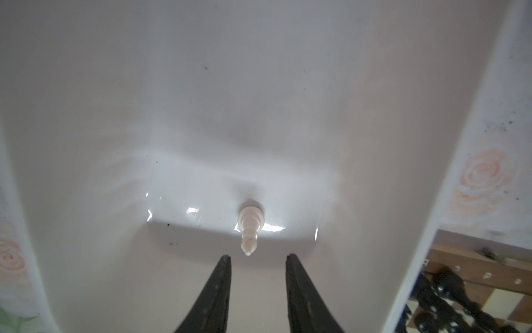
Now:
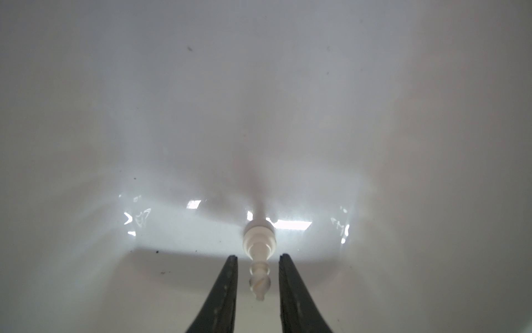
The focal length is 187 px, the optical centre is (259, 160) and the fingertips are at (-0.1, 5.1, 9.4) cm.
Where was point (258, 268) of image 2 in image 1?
[248, 233]
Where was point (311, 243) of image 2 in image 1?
[293, 222]
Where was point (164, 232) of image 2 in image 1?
[175, 208]
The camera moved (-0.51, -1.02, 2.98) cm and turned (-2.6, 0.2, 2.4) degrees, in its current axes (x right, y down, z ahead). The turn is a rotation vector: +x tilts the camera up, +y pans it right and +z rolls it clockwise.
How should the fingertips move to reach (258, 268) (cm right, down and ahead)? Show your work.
Same point in image 1: (248, 233)
Lens distortion: small
Without the rotation = (248, 233) rotated by (2.6, -0.2, -2.4) degrees = (250, 224)
Disparity in y = 224 - 268 = -44 px
Pixels from centre = 224 - 160 = 64 px
Depth = (focal length * move down - pixels from centre * move ahead) / disparity = (187 * (-1.02) - 64 * 2.98) / (-44) = (-190.74 - 190.72) / (-44) = -381.46 / (-44) = 8.7 cm
Right of the camera ~ -0.1 cm
Down from the camera ~ 4.7 cm
From the fingertips = (right, down, depth) - fingertips = (-0.1, 4.7, 8.7) - (-0.1, 5.1, 9.4) = (0.0, -0.4, -0.7) cm
If I closed now, would that point be between the fingertips? yes
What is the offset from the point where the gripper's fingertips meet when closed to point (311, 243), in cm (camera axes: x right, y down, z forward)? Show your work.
Same point in image 1: (293, 222)
Lens distortion: small
Without the rotation = (293, 222) rotated by (2.6, -0.2, -2.4) degrees = (294, 211)
Disparity in y = 211 - 243 = -32 px
Pixels from centre = 211 - 160 = 51 px
Depth = (focal length * move down - pixels from centre * move ahead) / disparity = (187 * (-1.02) - 51 * 2.98) / (-32) = (-190.74 - 151.98) / (-32) = -342.72 / (-32) = 10.7 cm
Right of the camera ~ 2.9 cm
Down from the camera ~ 4.4 cm
From the fingertips = (right, down, depth) - fingertips = (2.9, 4.4, 10.7) - (-0.1, 5.1, 9.4) = (3.0, -0.7, 1.3) cm
If I closed now, would that point be between the fingertips? maybe
